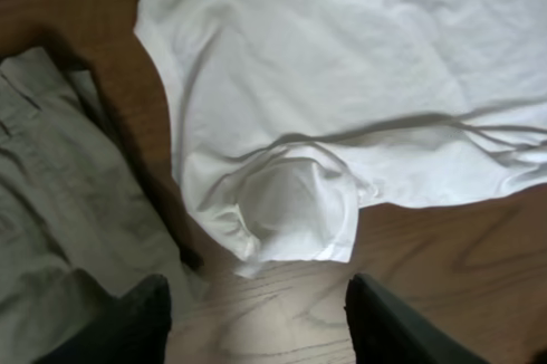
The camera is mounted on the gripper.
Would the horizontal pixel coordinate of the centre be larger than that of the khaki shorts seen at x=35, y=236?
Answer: yes
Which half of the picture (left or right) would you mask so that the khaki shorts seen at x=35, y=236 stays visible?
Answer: right
